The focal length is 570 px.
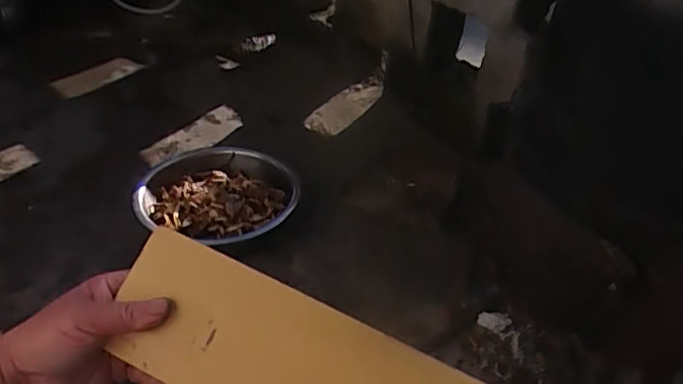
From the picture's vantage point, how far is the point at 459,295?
1.092 metres

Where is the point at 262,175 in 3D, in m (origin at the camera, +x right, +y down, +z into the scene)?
(-0.179, -0.038, 1.274)

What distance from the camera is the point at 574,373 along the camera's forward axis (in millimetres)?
956

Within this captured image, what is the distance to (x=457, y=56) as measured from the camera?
1720 mm

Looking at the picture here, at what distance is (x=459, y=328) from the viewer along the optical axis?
1.086m

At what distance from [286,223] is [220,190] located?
0.163m

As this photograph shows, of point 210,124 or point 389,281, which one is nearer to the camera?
point 389,281

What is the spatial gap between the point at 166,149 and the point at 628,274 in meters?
1.185

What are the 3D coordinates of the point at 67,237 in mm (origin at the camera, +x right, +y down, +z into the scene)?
(-610, 102, 1257)

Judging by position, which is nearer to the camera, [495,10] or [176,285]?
[176,285]

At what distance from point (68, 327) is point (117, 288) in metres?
0.041

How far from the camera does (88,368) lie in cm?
35.9

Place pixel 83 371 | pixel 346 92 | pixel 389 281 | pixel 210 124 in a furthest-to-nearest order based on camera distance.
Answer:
pixel 346 92 > pixel 210 124 > pixel 389 281 > pixel 83 371

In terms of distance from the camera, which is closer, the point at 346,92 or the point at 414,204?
the point at 414,204

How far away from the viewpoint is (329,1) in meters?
1.922

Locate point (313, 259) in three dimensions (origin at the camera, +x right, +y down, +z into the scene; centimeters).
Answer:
(-5.5, 13.2, 110.9)

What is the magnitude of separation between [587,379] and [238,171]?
0.820 metres

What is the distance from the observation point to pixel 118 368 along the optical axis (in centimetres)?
36.9

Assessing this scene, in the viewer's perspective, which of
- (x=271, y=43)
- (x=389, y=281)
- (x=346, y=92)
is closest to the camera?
(x=389, y=281)

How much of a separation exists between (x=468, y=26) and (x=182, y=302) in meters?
1.500

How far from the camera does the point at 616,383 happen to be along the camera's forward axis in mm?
904

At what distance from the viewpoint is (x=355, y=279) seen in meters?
1.078

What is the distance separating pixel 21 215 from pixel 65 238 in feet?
0.392
